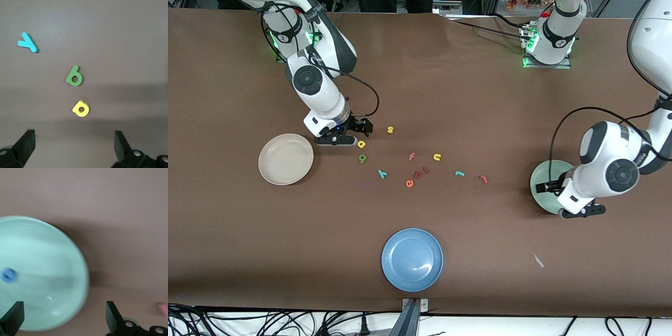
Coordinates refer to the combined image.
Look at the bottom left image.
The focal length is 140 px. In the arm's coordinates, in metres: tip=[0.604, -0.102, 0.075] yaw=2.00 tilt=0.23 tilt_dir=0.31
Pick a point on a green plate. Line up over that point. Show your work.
Green plate: at (30, 246)
Where the gripper would land: (69, 274)
Error right in the picture ≈ -0.063 m
Error up in the picture ≈ 0.048 m
Picture right, in the arm's axes = (cos(yaw), sin(yaw)) = (cos(2.00), sin(2.00)) = (-0.416, 0.909)
Picture up, in the arm's axes = (-sin(yaw), cos(yaw)) = (-0.909, -0.416)
Move = error right × picture right + error up × picture up = -0.063 × (-0.416, 0.909) + 0.048 × (-0.909, -0.416) = (-0.017, -0.077) m
Goal = tip + move = (0.604, -0.102) + (-0.017, -0.077) = (0.587, -0.179) m
Distance to move = √((-0.017)² + (-0.077)²) = 0.079 m
Lined up to begin with (within 0.02 m)? 0.079 ≥ 0.02, so no
